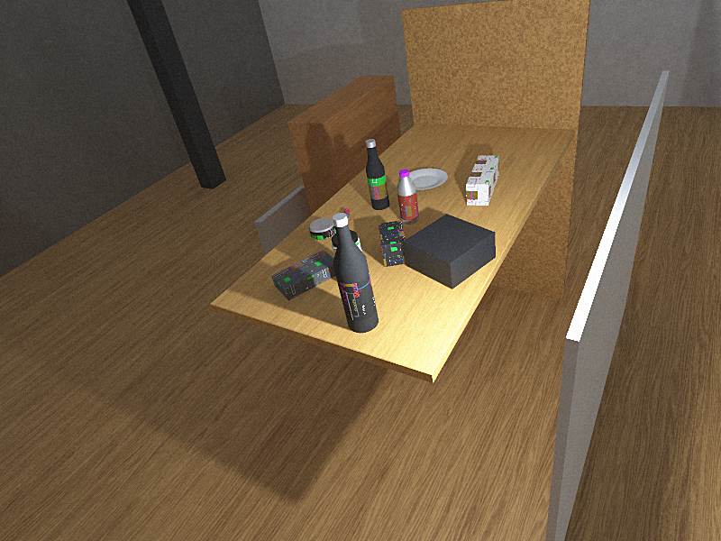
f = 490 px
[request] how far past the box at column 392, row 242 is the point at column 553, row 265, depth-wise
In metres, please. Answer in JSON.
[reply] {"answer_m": 0.95}
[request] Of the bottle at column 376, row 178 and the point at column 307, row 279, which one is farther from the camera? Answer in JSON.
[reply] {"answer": "bottle at column 376, row 178"}
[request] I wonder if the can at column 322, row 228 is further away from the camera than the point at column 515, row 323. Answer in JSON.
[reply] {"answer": false}
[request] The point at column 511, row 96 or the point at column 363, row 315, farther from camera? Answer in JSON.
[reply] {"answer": "point at column 511, row 96"}
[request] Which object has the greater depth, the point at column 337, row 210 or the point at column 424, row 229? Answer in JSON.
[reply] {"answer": "point at column 337, row 210"}
